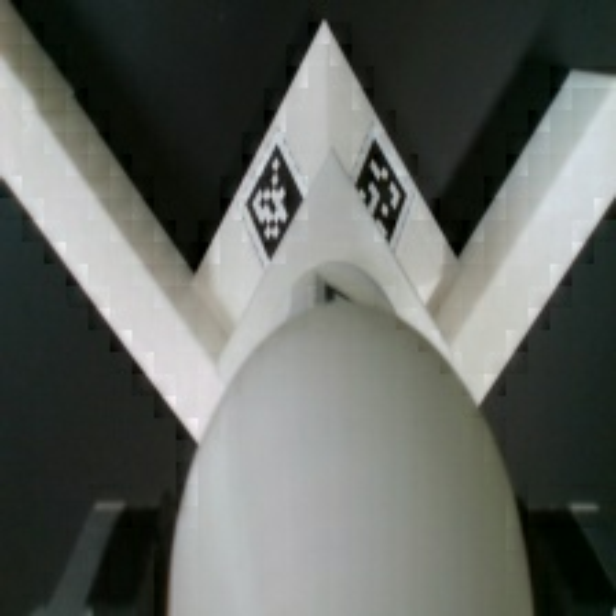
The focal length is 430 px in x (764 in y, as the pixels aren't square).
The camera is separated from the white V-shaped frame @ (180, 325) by 170 mm.
